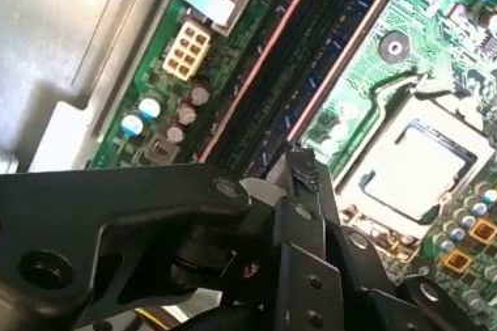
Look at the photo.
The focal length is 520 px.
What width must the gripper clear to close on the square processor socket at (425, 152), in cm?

5.4

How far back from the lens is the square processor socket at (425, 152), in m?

0.213

